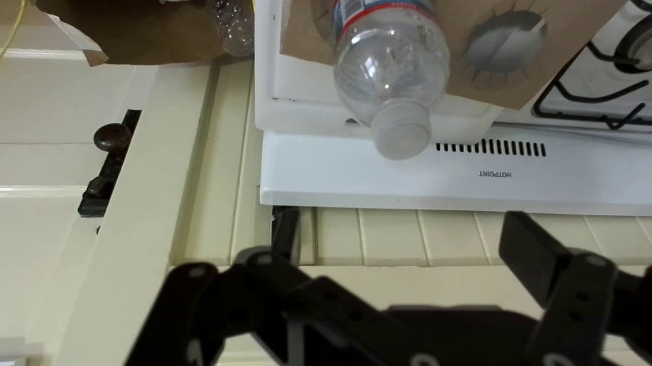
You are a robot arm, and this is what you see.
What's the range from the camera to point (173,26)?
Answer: 0.572 metres
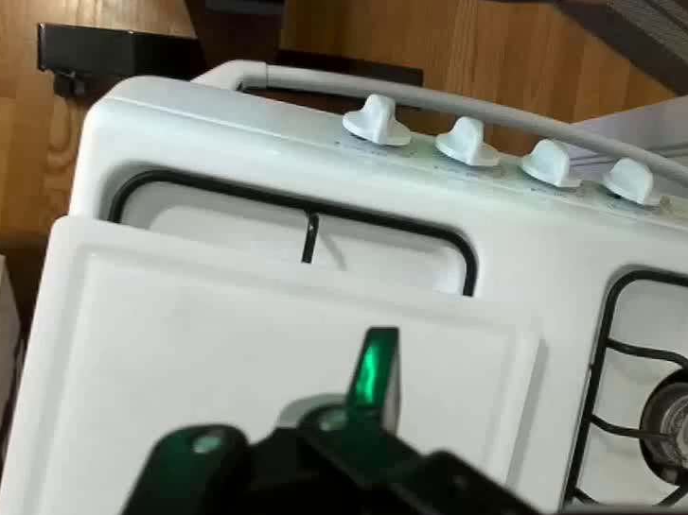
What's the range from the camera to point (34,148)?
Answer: 1.324 metres
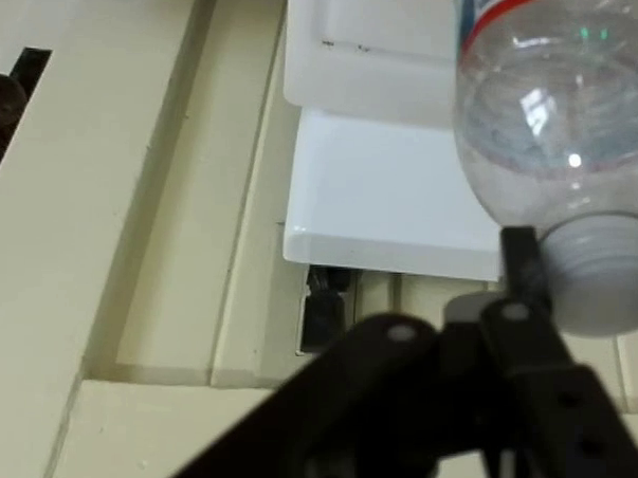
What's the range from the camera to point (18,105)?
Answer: 0.665 metres
